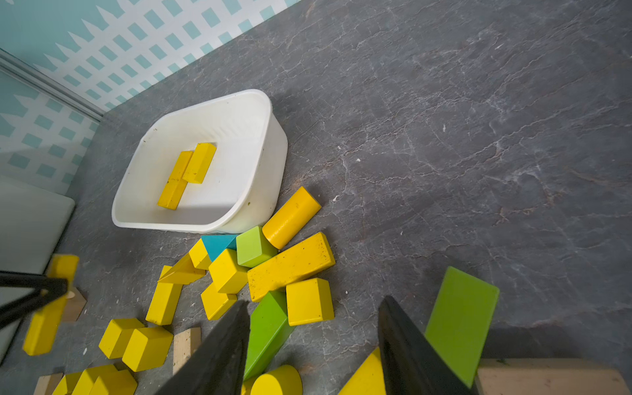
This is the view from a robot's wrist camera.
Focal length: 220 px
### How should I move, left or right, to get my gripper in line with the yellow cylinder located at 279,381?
left

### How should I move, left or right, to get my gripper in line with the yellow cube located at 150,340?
left

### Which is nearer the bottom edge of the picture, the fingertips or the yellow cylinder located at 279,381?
the yellow cylinder located at 279,381

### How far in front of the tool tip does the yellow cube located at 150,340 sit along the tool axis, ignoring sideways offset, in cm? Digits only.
8

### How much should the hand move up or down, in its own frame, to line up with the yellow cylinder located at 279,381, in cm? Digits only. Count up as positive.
-11

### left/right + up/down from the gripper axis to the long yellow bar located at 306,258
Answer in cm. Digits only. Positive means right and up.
-1, -6

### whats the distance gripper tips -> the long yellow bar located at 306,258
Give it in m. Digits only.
0.12

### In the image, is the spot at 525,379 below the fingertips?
yes

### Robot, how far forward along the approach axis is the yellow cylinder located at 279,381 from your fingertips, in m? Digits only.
0.03

